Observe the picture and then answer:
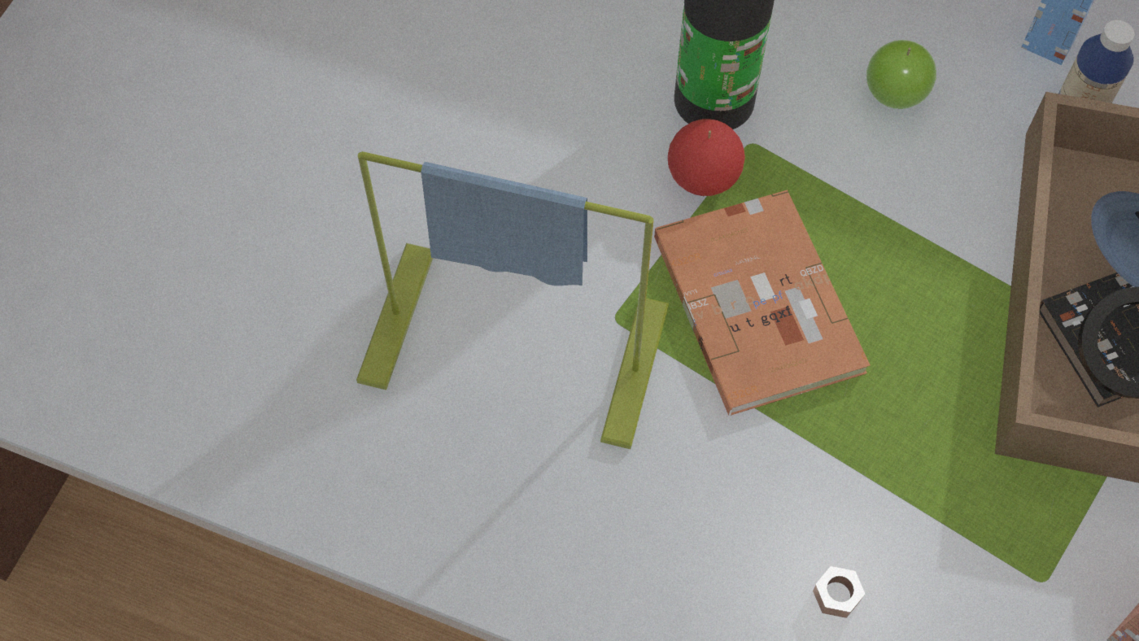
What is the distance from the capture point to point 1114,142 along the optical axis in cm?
154.4

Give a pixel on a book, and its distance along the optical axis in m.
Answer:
(760, 303), 1.466 m

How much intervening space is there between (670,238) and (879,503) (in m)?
0.337

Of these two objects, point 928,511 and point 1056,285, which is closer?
point 928,511

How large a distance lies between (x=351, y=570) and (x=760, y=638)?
37.8cm

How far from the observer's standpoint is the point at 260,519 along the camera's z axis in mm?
1380

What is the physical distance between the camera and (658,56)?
1.631 m

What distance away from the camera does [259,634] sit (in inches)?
81.75

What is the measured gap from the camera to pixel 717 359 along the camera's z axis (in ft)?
4.713

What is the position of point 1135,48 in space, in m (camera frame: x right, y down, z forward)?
(0.628, -0.302, 1.637)

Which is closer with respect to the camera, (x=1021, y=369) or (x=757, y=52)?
(x=1021, y=369)

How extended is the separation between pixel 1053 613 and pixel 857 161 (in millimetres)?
509

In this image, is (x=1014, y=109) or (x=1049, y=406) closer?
(x=1049, y=406)

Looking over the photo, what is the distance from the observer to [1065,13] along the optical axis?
156.2 cm

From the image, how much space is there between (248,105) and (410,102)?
0.175 metres

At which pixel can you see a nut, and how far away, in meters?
(846, 581), 1.340 meters

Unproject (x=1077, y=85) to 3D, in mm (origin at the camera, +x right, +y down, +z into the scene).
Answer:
(532, -246, 1544)

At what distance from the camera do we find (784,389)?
1422 millimetres

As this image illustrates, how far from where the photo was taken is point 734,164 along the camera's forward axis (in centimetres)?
149.6
